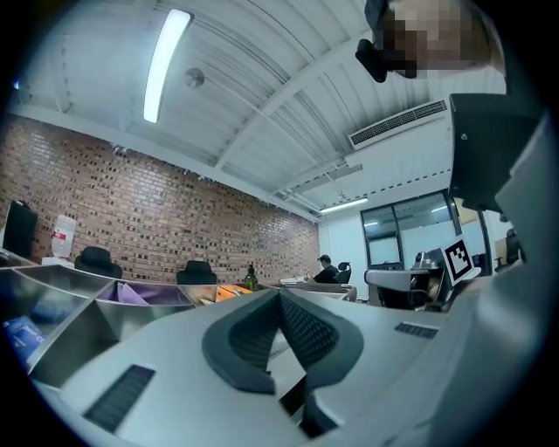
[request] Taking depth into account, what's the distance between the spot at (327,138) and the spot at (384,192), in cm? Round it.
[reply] 307
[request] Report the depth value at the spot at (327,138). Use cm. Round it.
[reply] 204
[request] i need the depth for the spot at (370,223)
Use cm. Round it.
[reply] 437
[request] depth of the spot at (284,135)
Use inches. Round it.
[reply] 80
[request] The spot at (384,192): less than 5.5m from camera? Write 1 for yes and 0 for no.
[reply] 1
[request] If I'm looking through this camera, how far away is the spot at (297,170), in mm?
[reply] 2934
